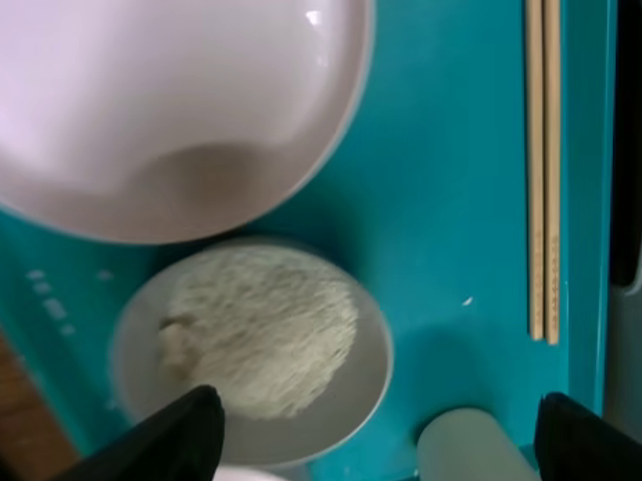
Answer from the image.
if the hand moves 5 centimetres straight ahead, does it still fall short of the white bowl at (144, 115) Yes.
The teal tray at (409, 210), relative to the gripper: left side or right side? Right.
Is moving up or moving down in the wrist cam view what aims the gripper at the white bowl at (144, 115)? Up.
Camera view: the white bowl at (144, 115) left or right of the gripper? Left.
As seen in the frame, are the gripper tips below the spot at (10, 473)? No.
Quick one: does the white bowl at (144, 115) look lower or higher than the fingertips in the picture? Higher.
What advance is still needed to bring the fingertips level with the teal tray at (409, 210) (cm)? Roughly 14.6 centimetres.
